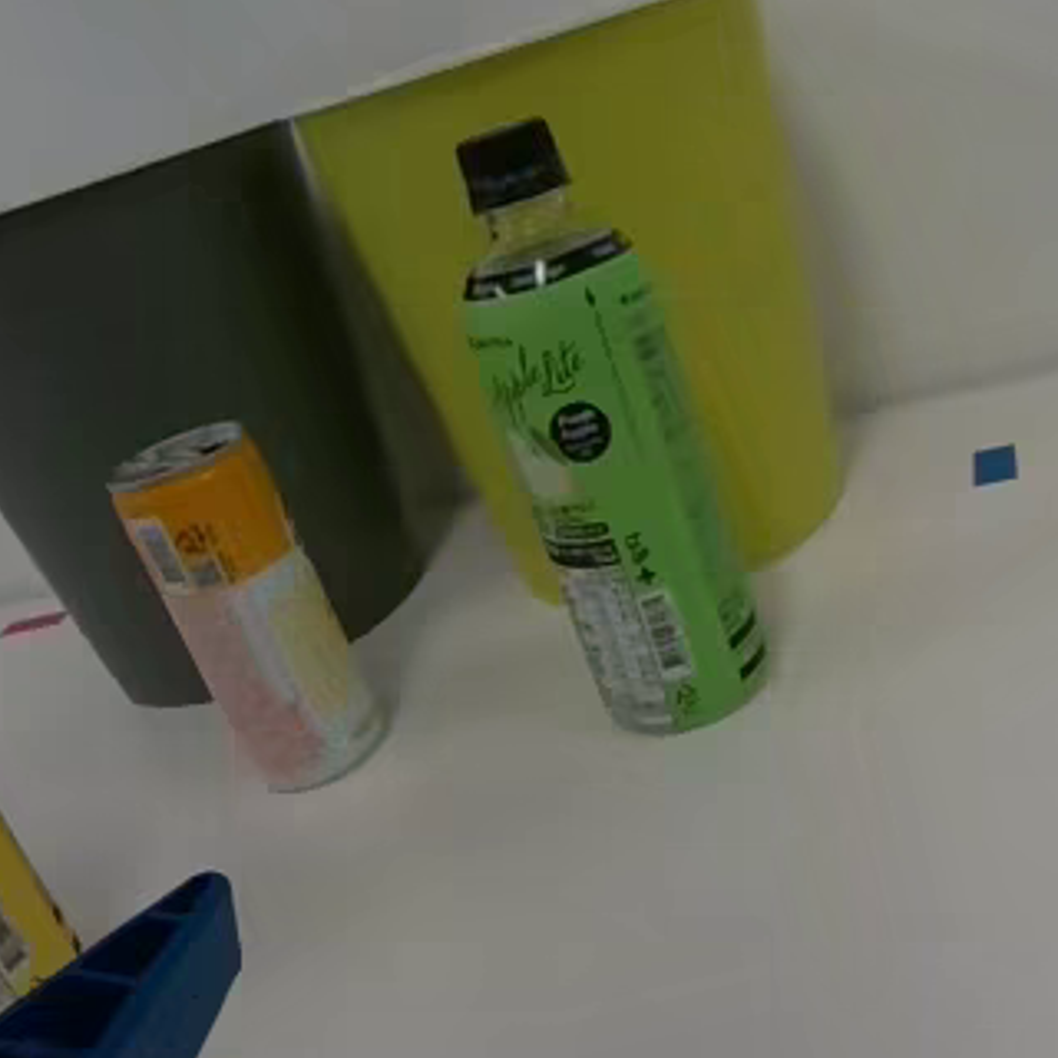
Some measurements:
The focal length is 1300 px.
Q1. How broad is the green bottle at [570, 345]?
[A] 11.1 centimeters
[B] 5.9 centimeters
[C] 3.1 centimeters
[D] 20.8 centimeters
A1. [B] 5.9 centimeters

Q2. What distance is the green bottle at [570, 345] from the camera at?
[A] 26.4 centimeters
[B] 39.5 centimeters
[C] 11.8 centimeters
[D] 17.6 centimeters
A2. [B] 39.5 centimeters

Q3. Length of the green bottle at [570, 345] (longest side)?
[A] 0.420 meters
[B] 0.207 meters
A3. [B] 0.207 meters

